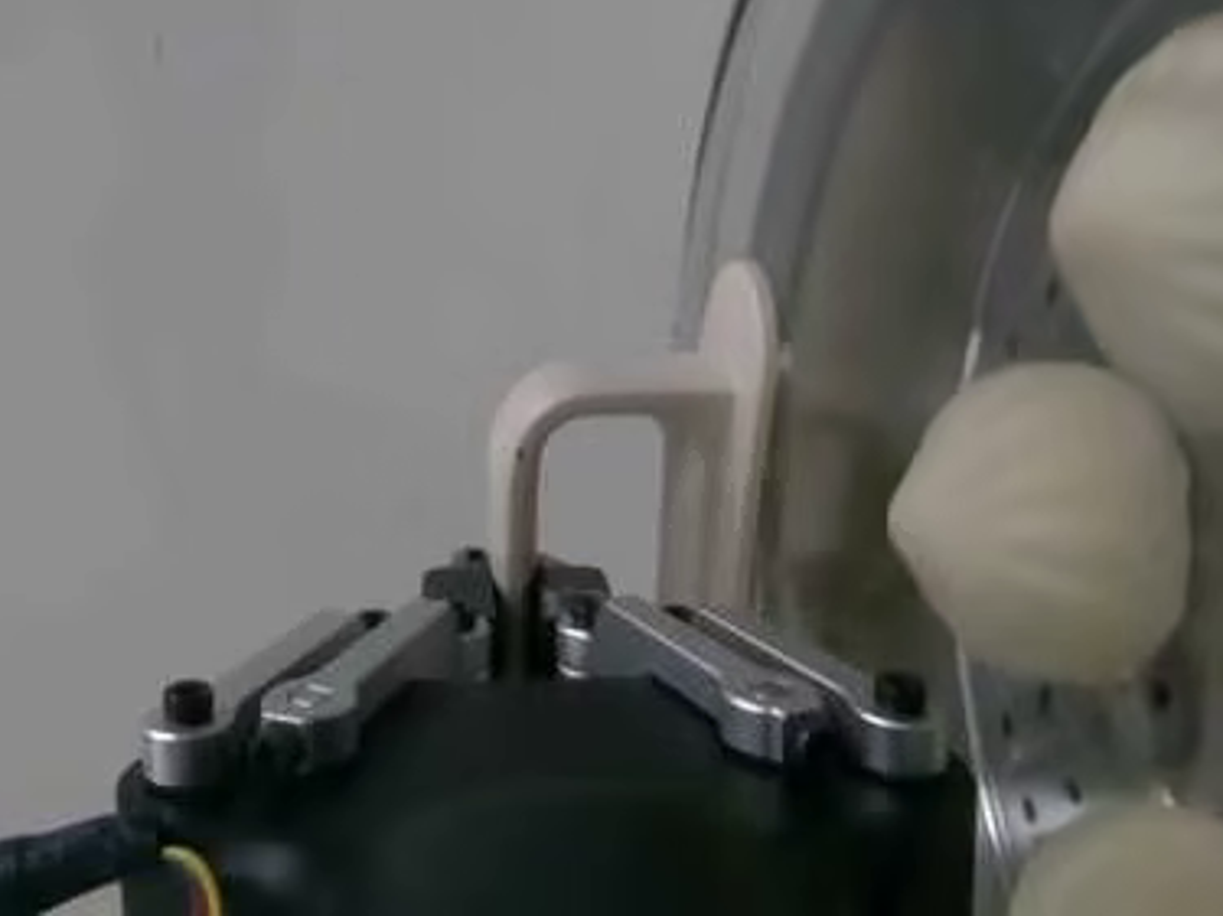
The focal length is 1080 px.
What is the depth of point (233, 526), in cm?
54.7
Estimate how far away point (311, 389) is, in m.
0.537
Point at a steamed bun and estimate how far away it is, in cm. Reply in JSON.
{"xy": [1041, 500], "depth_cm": 23.7}
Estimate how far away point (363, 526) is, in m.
0.547
